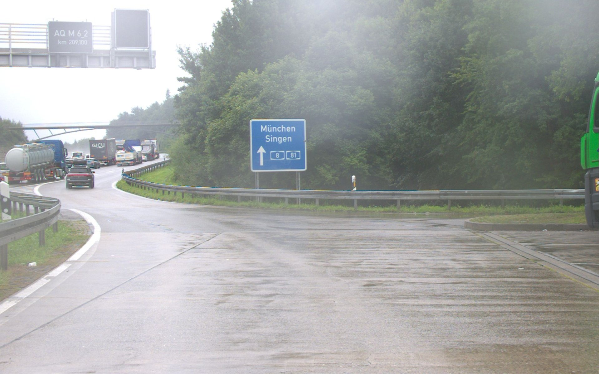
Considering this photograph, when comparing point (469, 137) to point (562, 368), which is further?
point (469, 137)

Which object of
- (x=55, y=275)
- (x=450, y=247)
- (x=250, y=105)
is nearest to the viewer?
(x=55, y=275)

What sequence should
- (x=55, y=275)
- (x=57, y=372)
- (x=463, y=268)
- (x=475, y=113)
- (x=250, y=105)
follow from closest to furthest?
1. (x=57, y=372)
2. (x=55, y=275)
3. (x=463, y=268)
4. (x=250, y=105)
5. (x=475, y=113)

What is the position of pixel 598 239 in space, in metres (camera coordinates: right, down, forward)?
(5.97, 1.11, 21.23)

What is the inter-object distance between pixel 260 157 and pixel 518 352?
38.0 metres

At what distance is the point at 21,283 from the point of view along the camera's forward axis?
13429 mm

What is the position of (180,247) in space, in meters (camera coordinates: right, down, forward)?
(-2.15, 1.17, 19.74)

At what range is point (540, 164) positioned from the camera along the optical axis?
49.1 metres

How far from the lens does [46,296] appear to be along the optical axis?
12.2 meters

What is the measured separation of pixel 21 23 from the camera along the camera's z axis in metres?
43.1

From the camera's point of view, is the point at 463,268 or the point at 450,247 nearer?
the point at 463,268

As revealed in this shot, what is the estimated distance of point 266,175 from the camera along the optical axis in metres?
52.5

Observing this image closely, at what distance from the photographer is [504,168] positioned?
55.4 metres

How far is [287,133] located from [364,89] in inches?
244

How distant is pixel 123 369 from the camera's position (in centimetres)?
793

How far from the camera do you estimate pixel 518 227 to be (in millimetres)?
25659

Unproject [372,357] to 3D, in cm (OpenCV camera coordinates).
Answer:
(60, 138, 851)

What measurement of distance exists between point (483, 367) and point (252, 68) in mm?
52436

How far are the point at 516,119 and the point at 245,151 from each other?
13.3 metres

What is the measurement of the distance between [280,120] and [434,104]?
2141 cm

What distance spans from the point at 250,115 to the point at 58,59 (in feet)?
39.1

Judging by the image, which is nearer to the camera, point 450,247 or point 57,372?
point 57,372

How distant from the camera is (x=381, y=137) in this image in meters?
51.5
